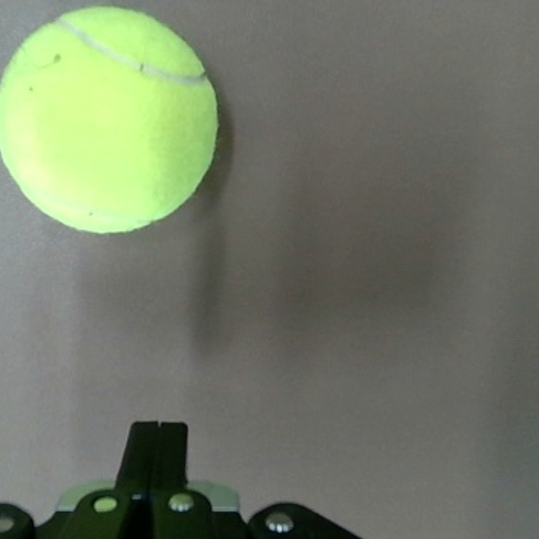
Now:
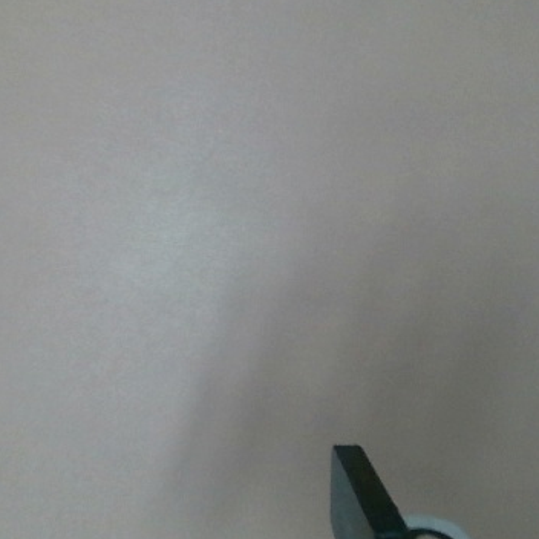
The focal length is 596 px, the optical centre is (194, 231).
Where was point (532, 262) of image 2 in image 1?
out of view
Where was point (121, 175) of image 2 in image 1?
out of view
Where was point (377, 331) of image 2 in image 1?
out of view
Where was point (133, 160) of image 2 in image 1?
out of view
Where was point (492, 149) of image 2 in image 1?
out of view
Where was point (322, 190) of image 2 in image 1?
out of view
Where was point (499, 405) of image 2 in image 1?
out of view
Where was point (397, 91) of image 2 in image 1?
out of view
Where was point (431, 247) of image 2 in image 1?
out of view
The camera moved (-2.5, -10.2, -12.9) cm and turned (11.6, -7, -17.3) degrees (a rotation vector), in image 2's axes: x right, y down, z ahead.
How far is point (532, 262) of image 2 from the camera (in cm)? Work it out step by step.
Same point in image 1: out of view, so can't triangulate
Depth ~ 32.5 cm
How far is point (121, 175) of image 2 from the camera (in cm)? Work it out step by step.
Same point in image 1: out of view, so can't triangulate
Depth ~ 35.2 cm
